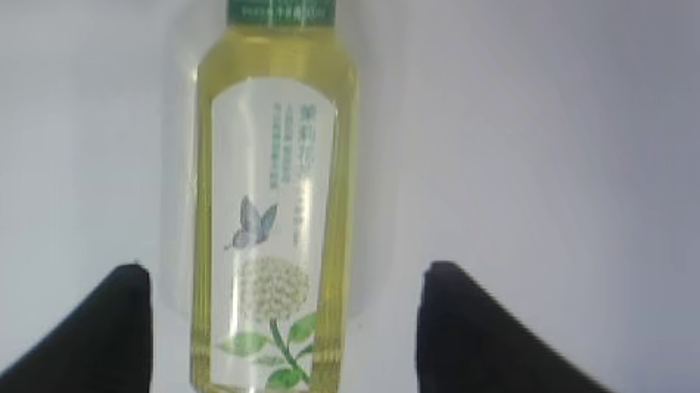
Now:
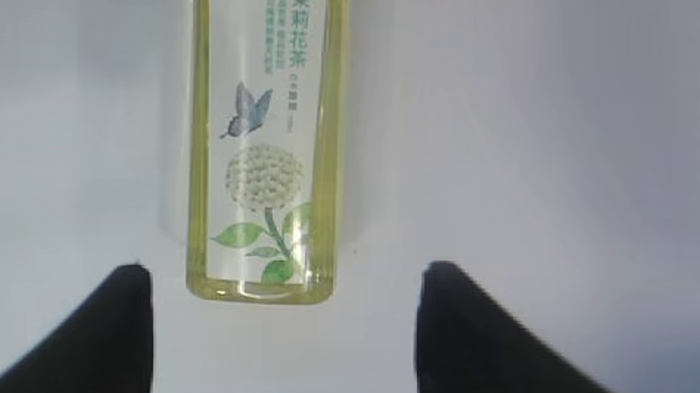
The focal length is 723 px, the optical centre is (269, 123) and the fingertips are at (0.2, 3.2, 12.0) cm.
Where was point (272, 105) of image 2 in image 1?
[277, 219]
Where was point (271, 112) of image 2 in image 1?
[277, 226]
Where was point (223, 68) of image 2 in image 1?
[227, 179]
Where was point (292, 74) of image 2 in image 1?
[299, 188]
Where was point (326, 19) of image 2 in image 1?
[334, 132]
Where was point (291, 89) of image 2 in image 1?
[297, 203]
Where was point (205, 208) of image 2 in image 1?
[209, 311]
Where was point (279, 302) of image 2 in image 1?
out of view
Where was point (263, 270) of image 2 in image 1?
[267, 377]
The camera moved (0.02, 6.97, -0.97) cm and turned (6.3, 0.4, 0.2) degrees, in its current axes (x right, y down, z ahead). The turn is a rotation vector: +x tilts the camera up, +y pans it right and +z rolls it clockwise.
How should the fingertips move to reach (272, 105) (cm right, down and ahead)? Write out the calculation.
In image 1: (277, 219)
Lens distortion: small
With the camera's turn undone = (277, 219) rotated by (-6.3, -0.4, -0.2) degrees = (273, 301)
Shift in y = 301 - 105 = 196 px
Pixels from centre = 301 - 123 = 178 px
Depth = (focal length * move down - pixels from centre * move ahead) / shift = (723 * 6.97 - 178 * (-0.97)) / 196 = (5039.31 - (-172.66)) / 196 = 5211.97 / 196 = 26.6 cm
Right of the camera = (x - centre x) * depth / focal length = (272 - 269) * 26.6 / 723 = 0.1 cm
Down from the camera = (y - centre y) * depth / focal length = (105 - 123) * 26.6 / 723 = -0.7 cm
From the fingertips = (right, down, depth) - fingertips = (0.1, -0.7, 26.6) - (0.2, 3.2, 12.0) = (-0.1, -3.9, 14.6) cm
Between the fingers? no
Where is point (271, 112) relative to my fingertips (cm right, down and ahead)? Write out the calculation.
In image 1: (277, 226)
Lens distortion: small
With the camera's turn undone = (277, 226) rotated by (-6.3, -0.4, -0.2) degrees = (273, 309)
Shift in y = 309 - 112 = 197 px
Pixels from centre = 309 - 123 = 186 px
Depth = (focal length * move down - pixels from centre * move ahead) / shift = (723 * 6.97 - 186 * (-0.97)) / 197 = (5039.31 - (-180.42)) / 197 = 5219.73 / 197 = 26.5 cm
Right of the camera = (x - centre x) * depth / focal length = (271 - 269) * 26.5 / 723 = 0.1 cm
Down from the camera = (y - centre y) * depth / focal length = (112 - 123) * 26.5 / 723 = -0.4 cm
From the fingertips = (right, down, depth) - fingertips = (0.1, -0.4, 26.5) - (0.2, 3.2, 12.0) = (-0.1, -3.6, 14.5) cm
Between the fingers? no
